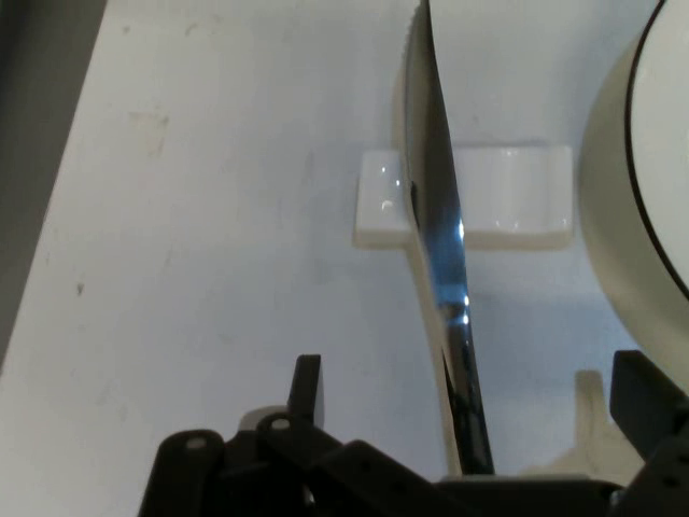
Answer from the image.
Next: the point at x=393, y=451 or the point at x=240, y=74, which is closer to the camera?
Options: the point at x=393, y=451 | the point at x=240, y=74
the point at x=393, y=451
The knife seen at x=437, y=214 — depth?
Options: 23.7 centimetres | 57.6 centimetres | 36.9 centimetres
23.7 centimetres
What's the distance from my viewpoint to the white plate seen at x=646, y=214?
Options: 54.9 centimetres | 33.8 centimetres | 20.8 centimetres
20.8 centimetres
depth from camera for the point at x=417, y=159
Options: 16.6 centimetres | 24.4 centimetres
24.4 centimetres
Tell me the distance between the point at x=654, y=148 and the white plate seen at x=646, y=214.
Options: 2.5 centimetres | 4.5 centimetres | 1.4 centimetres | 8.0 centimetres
2.5 centimetres
